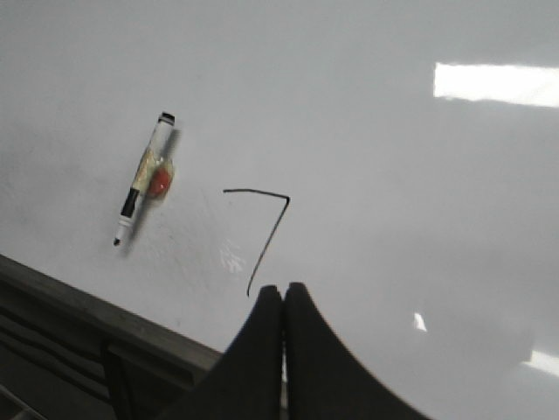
Roughly how much farther back than the surface at (193, 391) is the surface at (254, 77)?
a) 0.730 m b) 0.159 m c) 0.341 m
-> c) 0.341 m
How far off is the surface at (362, 190) from whoever took this picture?
a) 0.342 m b) 0.575 m c) 0.964 m
-> a) 0.342 m
I'd like the distance from the camera to the surface at (415, 297).
a) 0.542 m b) 0.950 m c) 0.310 m d) 0.177 m
-> c) 0.310 m
How far off is the surface at (255, 31) from whoever took this picture?
a) 0.421 m b) 0.208 m
-> a) 0.421 m
What's the camera's distance to the surface at (76, 164)?
a) 0.488 m b) 0.233 m c) 1.024 m
-> a) 0.488 m
Say the depth of the surface at (198, 310).
a) 0.631 m b) 0.381 m
-> b) 0.381 m
